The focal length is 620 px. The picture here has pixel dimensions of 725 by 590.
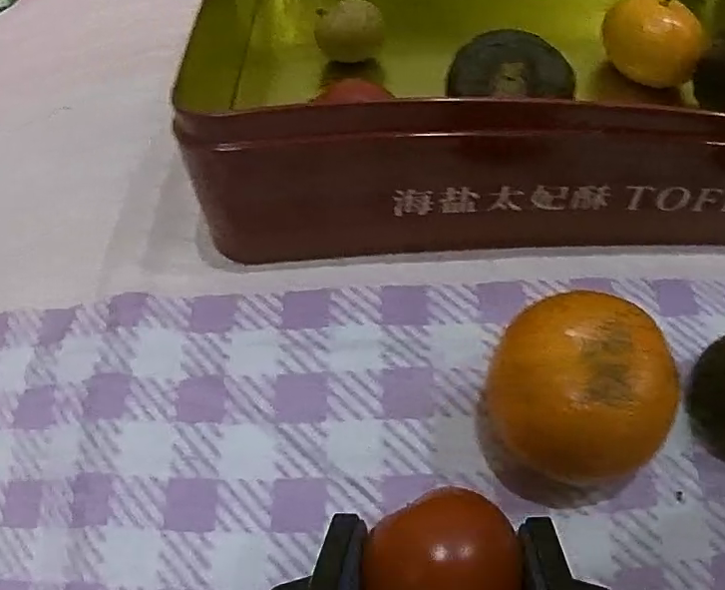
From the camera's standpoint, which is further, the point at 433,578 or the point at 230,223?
the point at 230,223

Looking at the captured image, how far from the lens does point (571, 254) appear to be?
16.5 cm

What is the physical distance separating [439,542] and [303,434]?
5.1 cm

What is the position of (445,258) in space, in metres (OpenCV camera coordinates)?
(0.023, -0.010, 0.167)

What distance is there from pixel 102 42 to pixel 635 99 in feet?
0.770

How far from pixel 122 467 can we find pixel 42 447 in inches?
1.04

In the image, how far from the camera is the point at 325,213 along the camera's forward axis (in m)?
0.154

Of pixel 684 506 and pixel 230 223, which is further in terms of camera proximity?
pixel 230 223

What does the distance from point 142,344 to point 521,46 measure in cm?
14.1

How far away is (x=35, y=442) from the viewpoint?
0.142m

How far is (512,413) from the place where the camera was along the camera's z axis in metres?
0.115

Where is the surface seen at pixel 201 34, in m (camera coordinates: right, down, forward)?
(-0.046, -0.074, 0.158)

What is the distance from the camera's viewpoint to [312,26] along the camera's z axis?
0.800 ft

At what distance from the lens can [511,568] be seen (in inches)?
3.86

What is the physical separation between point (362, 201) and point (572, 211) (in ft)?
0.182

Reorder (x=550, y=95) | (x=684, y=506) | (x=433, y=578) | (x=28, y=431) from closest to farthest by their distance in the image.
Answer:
(x=433, y=578) < (x=684, y=506) < (x=28, y=431) < (x=550, y=95)

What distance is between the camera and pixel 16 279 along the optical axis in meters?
0.175

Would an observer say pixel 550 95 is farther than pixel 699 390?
Yes

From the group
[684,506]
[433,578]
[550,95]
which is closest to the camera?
[433,578]

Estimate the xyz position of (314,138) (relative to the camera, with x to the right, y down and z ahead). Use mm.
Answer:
(-11, -35, 135)

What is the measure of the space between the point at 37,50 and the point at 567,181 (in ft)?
0.870

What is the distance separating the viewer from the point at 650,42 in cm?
19.0

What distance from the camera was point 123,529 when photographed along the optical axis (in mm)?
128
